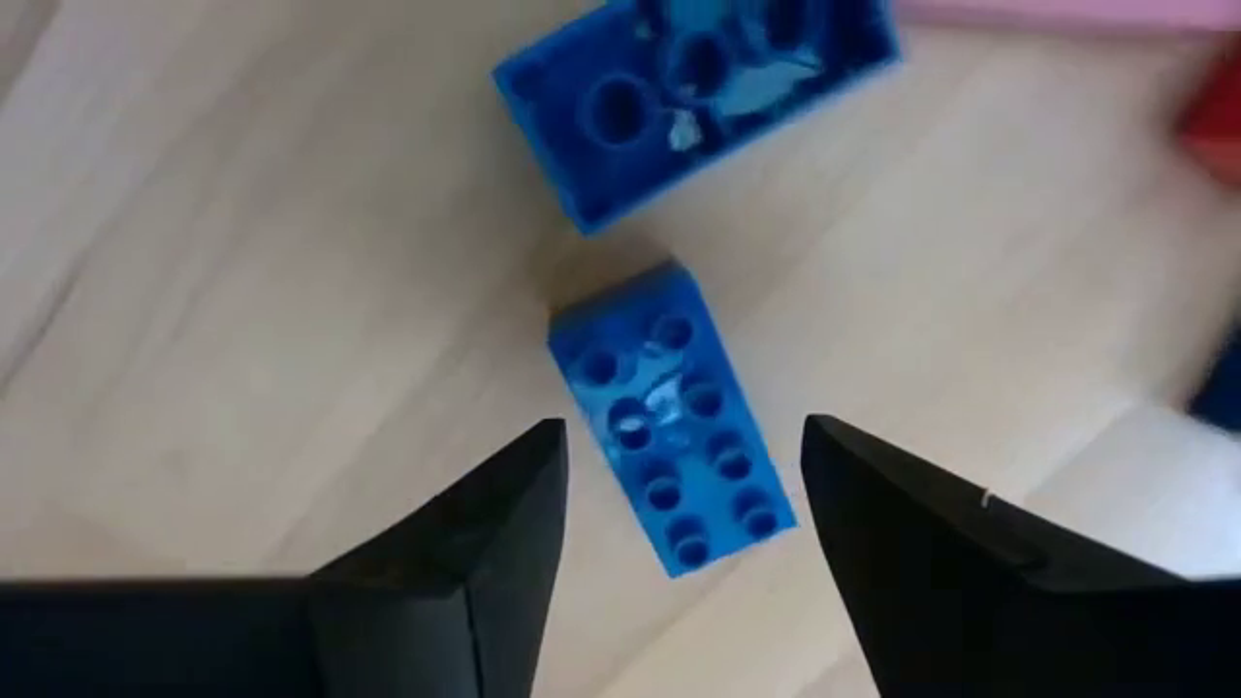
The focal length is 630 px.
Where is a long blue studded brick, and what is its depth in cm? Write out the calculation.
Location: (635, 346)
Edge pixels: (605, 452), (740, 389)
Span in pixels = sqrt((740 - 605)^2 + (452 - 389)^2) = 149 px
Real span: about 3.0 cm
Distance = focal length * real span / span in pixels = 630 * 3.0 / 149 = 12.7 cm
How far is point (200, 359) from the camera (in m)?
0.138
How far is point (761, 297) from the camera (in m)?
0.143
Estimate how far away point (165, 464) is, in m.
0.145
